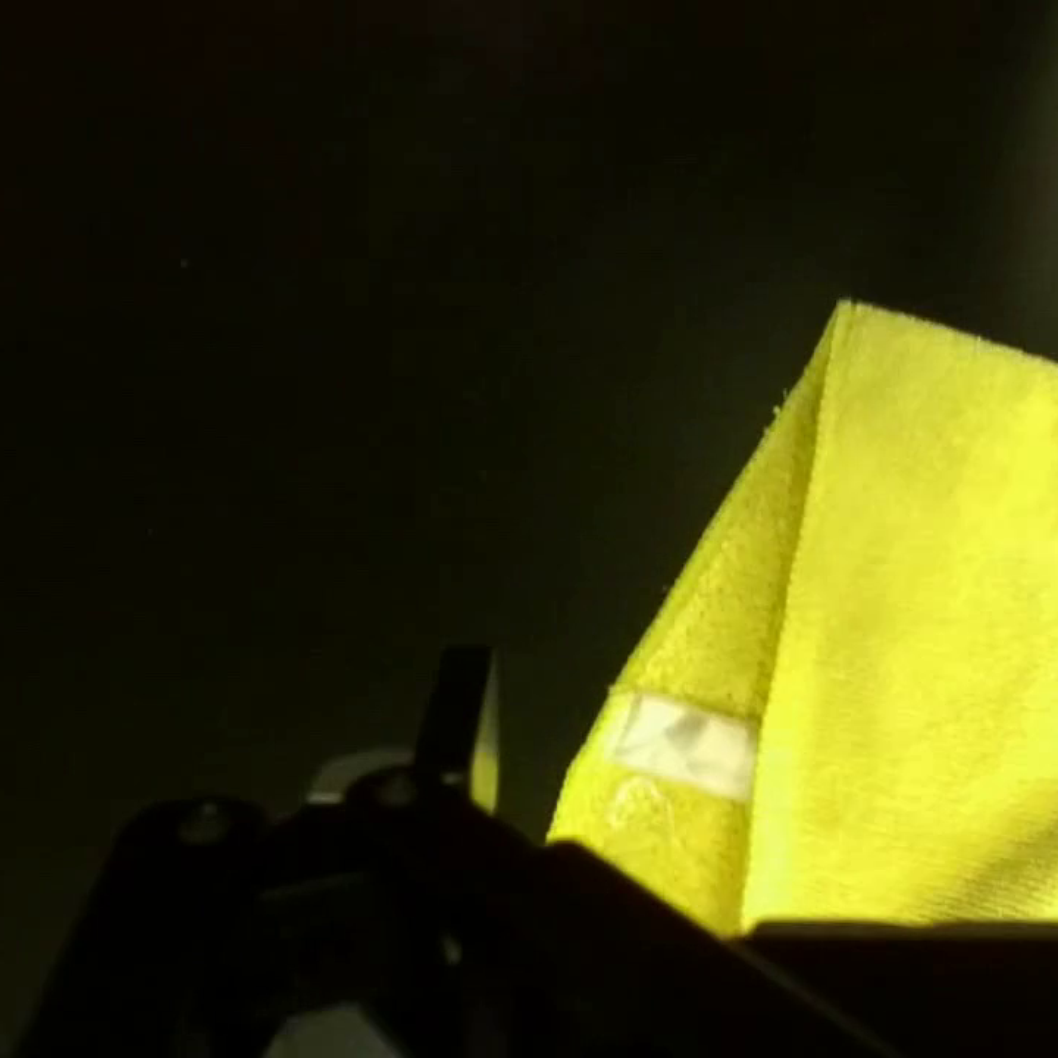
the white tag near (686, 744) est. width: 2.0 centimetres
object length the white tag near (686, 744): 3.5 centimetres
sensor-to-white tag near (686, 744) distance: 26.9 centimetres
